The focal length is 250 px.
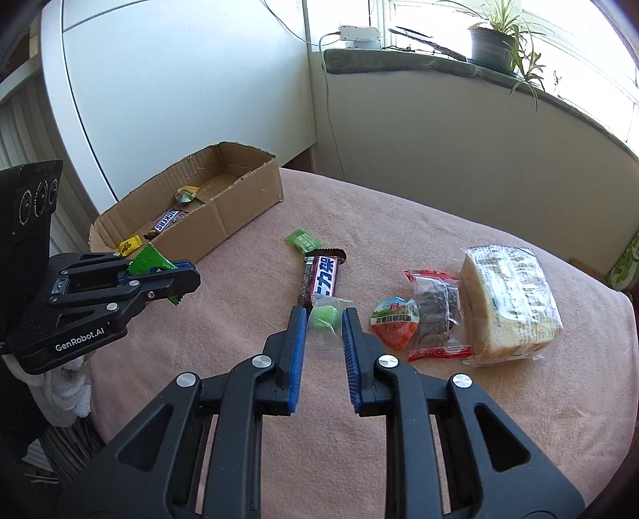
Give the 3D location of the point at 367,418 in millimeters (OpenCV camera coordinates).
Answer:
(33, 119, 145)

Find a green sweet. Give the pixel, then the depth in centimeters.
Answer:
(326, 318), 12.0 centimeters

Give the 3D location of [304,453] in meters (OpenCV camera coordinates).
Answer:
(-0.011, 0.140, 0.128)

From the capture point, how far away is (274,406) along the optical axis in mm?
65

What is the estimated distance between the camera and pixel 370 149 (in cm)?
67.6

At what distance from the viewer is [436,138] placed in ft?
1.802

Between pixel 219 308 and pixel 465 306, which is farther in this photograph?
pixel 219 308

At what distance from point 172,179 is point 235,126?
0.737 ft

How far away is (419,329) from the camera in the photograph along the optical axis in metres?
0.172

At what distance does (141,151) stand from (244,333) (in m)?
0.363

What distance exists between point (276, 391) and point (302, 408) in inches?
4.27

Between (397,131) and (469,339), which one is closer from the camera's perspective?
(469,339)

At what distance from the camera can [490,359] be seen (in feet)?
0.464

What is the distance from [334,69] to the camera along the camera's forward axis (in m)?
0.556

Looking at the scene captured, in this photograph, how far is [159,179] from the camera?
0.317 meters

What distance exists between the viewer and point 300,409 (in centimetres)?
15.3

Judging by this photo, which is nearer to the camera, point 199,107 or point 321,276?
point 321,276

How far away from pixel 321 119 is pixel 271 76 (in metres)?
0.239
